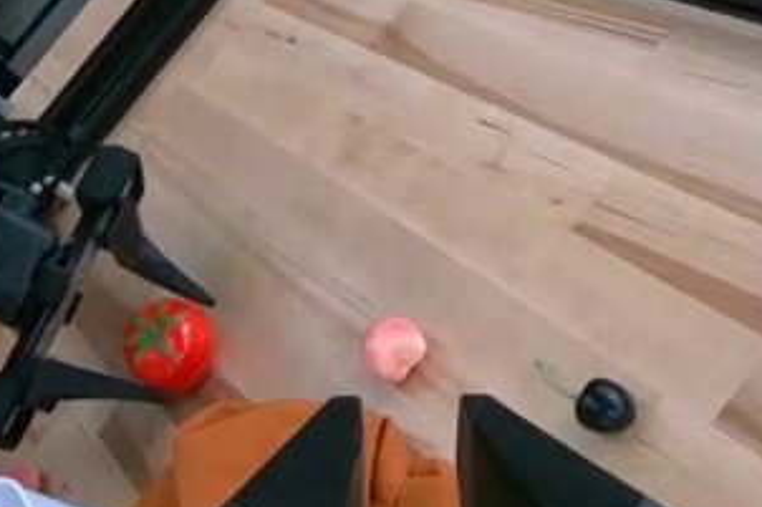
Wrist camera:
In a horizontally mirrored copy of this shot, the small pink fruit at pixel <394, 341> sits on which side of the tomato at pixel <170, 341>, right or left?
left
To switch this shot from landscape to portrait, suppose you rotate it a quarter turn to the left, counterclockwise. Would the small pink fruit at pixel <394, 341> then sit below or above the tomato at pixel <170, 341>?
above
